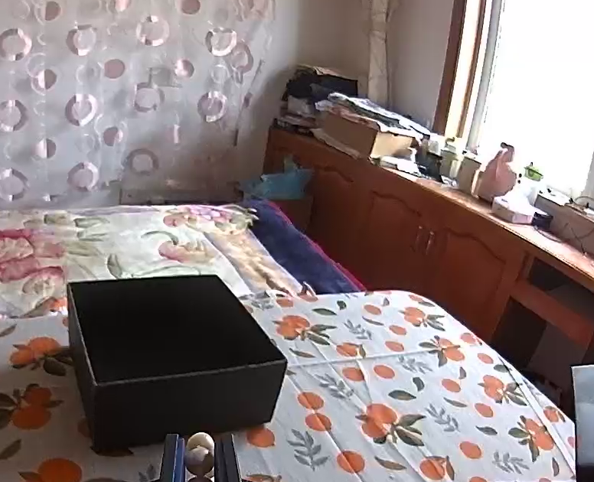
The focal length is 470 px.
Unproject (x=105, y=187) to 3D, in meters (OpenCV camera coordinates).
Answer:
(-0.886, -0.274, 2.089)

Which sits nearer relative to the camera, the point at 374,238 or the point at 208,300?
the point at 208,300

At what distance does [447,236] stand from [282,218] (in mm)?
573

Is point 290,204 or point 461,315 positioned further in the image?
point 290,204

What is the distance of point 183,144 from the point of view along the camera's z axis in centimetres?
219.8

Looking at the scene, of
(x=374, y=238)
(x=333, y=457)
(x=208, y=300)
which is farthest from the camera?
(x=374, y=238)

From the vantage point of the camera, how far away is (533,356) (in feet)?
5.436

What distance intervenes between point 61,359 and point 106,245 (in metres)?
0.895

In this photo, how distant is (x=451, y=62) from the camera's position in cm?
199.4

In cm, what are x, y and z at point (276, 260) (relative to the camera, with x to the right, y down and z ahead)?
(-5.8, 5.6, 135.2)

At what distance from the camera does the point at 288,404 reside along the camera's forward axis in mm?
342

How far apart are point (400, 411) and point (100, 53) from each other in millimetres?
2002

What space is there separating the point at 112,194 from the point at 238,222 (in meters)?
0.920

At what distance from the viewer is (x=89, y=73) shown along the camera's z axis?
1853 mm

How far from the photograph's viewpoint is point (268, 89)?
236.2 cm

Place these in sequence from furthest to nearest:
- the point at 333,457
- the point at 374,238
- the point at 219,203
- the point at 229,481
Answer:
the point at 219,203
the point at 374,238
the point at 333,457
the point at 229,481

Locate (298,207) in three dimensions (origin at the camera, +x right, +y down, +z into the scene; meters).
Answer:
(0.011, -0.151, 2.142)

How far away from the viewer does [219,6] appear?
2.040 m

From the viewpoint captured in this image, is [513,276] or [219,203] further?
[219,203]

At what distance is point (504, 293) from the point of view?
139.9cm

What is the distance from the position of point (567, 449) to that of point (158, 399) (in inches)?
14.95

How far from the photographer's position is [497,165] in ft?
5.363

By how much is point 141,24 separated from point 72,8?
1.045ft
